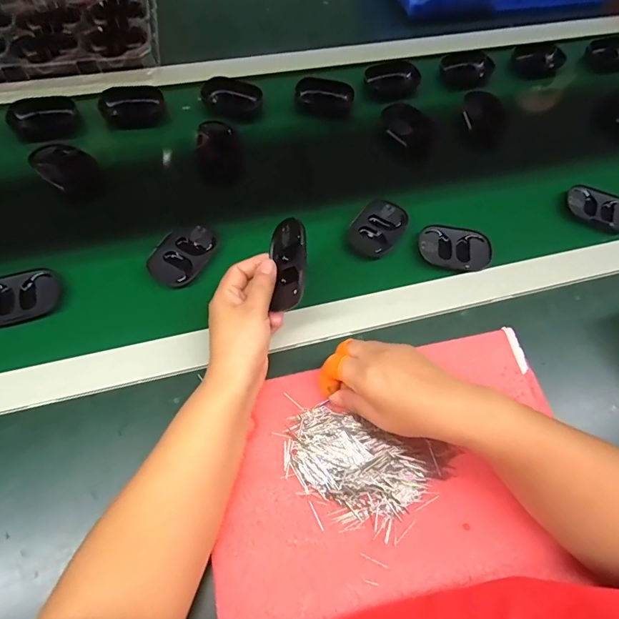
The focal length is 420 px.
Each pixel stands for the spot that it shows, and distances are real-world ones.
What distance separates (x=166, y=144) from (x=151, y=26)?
0.20 m

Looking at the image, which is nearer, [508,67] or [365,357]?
[365,357]

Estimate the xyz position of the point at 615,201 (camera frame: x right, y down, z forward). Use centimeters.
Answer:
(40.8, -14.4, 56.3)

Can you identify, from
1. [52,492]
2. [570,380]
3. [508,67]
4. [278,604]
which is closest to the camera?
[278,604]

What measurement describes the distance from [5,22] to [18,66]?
0.11 m

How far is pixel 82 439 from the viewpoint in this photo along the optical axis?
39.6cm

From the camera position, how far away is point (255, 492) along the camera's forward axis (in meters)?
0.38

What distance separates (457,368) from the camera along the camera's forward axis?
17.50 inches

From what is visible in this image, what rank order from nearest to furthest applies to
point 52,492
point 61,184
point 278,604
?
point 278,604 → point 52,492 → point 61,184

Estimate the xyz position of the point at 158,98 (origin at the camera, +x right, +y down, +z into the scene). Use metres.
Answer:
(-0.215, -0.301, 0.601)

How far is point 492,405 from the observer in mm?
338

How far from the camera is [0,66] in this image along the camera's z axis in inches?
22.73

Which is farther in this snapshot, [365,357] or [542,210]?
[542,210]

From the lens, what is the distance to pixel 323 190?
2.085 ft

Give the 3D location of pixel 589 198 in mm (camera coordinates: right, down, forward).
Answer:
(379, -151, 572)

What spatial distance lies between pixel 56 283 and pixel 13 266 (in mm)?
136

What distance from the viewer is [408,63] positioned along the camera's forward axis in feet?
2.14

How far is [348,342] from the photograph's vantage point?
402 mm

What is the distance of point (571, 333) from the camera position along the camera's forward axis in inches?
18.84

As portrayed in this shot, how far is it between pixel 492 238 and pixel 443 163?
0.433 ft

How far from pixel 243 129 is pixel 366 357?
0.42m

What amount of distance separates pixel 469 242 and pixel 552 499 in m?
0.30
